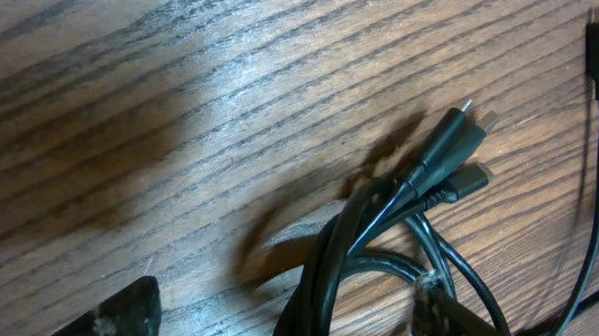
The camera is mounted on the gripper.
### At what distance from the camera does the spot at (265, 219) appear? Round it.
5 inches

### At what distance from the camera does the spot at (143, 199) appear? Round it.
4 inches

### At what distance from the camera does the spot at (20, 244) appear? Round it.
4 inches

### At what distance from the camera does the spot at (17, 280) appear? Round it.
4 inches

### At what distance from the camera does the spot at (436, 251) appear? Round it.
6 inches

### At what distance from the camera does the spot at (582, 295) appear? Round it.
8 inches

